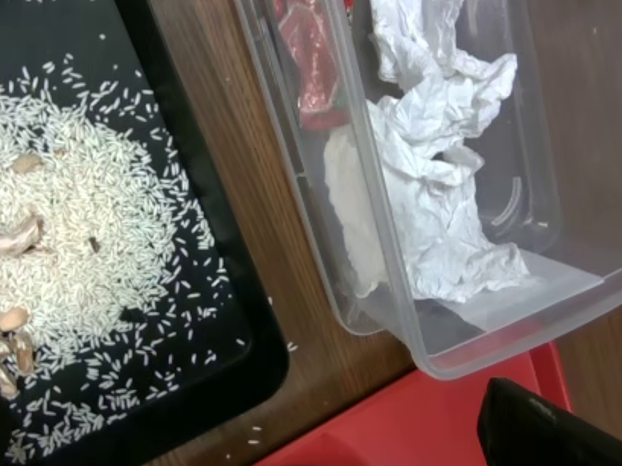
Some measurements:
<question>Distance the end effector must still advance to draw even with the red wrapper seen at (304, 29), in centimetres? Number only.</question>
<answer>23.5</answer>
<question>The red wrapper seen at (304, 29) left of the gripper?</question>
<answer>No</answer>
